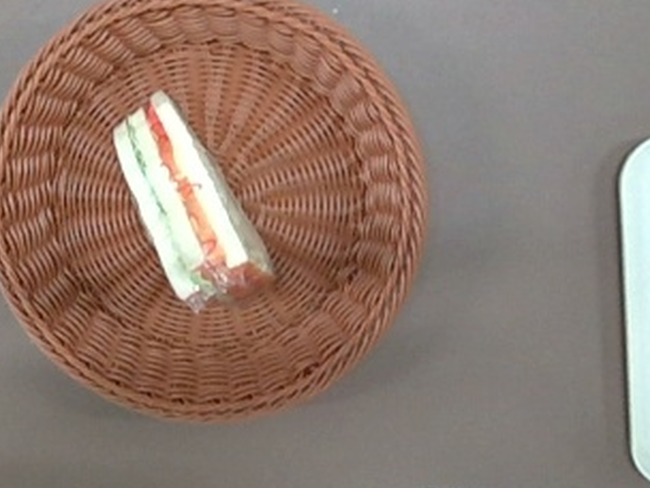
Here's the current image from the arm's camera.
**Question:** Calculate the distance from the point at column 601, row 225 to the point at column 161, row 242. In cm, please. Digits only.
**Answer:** 32.2

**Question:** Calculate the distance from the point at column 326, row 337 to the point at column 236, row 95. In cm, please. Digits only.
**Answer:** 17.9

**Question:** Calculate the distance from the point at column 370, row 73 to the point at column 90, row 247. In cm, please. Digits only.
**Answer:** 23.1

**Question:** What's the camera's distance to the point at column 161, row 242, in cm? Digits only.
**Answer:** 49.2

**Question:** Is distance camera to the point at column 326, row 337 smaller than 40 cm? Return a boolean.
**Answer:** False

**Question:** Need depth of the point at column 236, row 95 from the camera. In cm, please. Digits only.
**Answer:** 56.7

